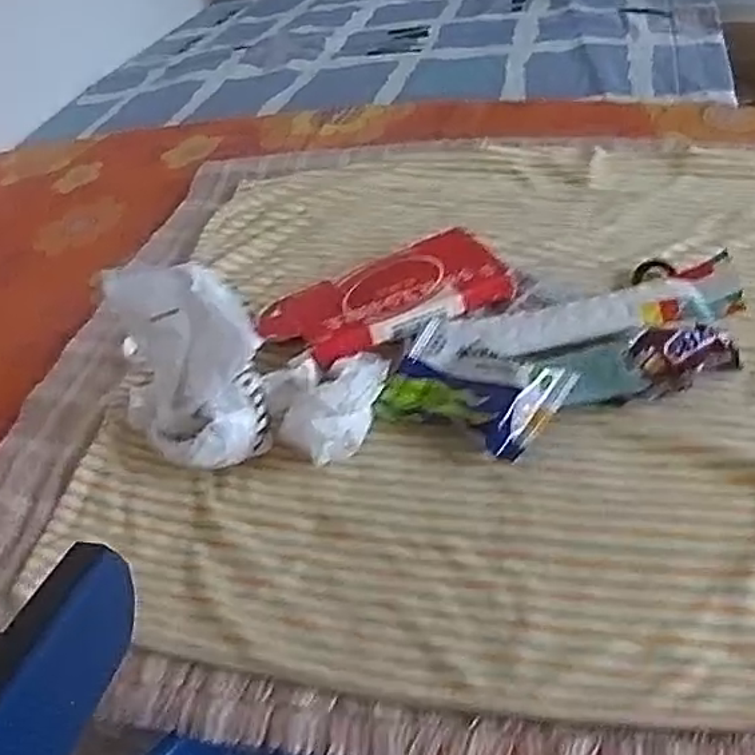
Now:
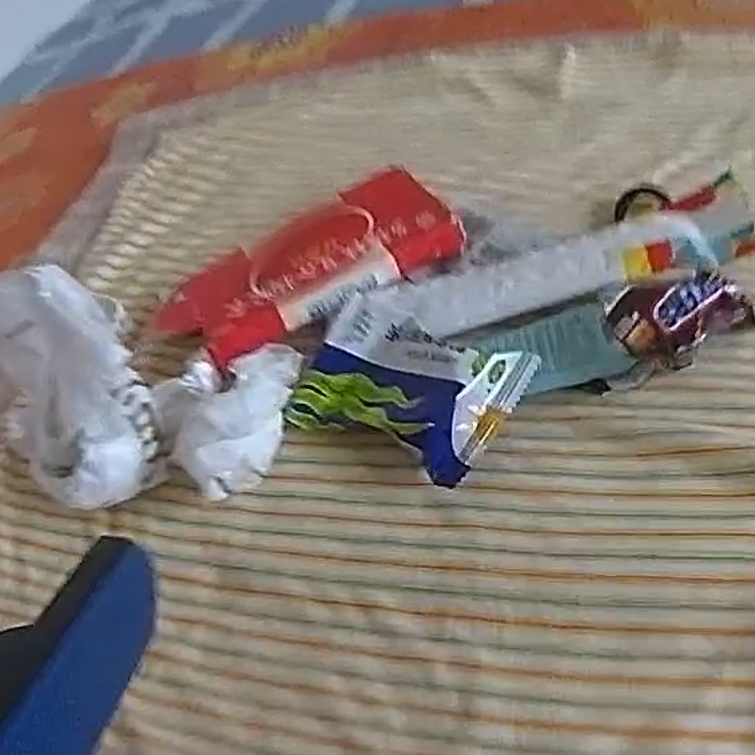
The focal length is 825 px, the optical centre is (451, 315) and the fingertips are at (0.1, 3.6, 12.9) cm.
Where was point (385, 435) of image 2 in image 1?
[455, 425]
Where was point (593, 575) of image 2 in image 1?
[616, 529]
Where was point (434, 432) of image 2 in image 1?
[498, 422]
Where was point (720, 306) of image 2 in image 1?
[714, 348]
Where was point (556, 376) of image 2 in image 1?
[587, 391]
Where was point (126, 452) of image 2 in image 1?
[245, 422]
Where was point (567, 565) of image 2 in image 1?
[596, 522]
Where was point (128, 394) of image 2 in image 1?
[245, 379]
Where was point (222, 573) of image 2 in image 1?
[319, 522]
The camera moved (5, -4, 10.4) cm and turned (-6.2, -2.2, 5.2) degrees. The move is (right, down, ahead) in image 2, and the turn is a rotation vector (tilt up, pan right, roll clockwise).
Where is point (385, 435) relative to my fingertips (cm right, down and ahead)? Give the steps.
Same point in image 1: (455, 425)
Lens distortion: small
Corrected for the turn = (455, 425) rotated by (6.2, 2.2, -5.2) degrees = (492, 333)
Disparity in x = 492 - 385 = 107 px
Pixels from centre = 492 - 451 = 41 px
Depth = (focal length × move right - pixels from centre × move ahead) / disparity = (825 × 5 - 41 × 10.4) / 107 = (4125 - 426.4) / 107 = 3698.6 / 107 = 34.6 cm
Right of the camera = (x - centre x) × depth / focal length = (385 - 451) × 34.6 / 825 = -2.8 cm
Down from the camera = (y - centre y) × depth / focal length = (435 - 315) × 34.6 / 825 = 5.0 cm
Offset = (right, down, depth) - fingertips = (-2.8, 5.0, 34.6) - (0.1, 3.6, 12.9) = (-2.9, 1.4, 21.7) cm
Is that point where the fingertips would close? no
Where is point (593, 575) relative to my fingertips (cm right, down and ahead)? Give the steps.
Same point in image 1: (616, 529)
Lens distortion: small
Corrected for the turn = (616, 529) rotated by (6.2, 2.2, -5.2) degrees = (660, 421)
Disparity in y = 421 - 575 = -154 px
Pixels from centre = 421 - 315 = 106 px
Depth = (focal length × move down - pixels from centre × move ahead) / disparity = (825 × (-4) - 106 × 10.4) / (-154) = (-3300 - 1102.4) / (-154) = -4402.4 / (-154) = 28.6 cm
Right of the camera ≈ 5.2 cm
Down from the camera ≈ 9.4 cm
Offset = (right, down, depth) - fingertips = (5.2, 9.4, 28.6) - (0.1, 3.6, 12.9) = (5.1, 5.8, 15.7) cm
Is that point where the fingertips would close? no
